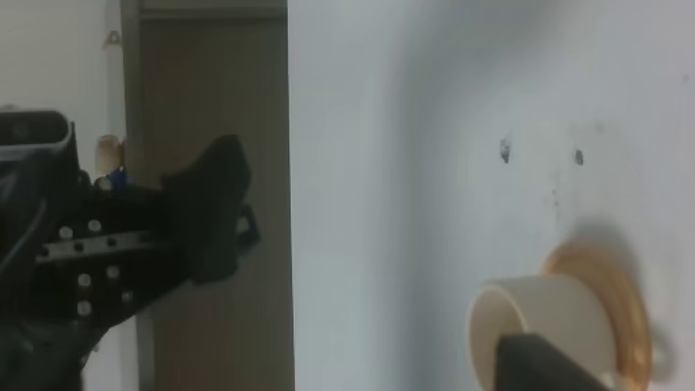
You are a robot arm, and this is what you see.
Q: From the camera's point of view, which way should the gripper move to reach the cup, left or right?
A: right
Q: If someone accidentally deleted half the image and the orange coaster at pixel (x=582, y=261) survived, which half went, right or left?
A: left
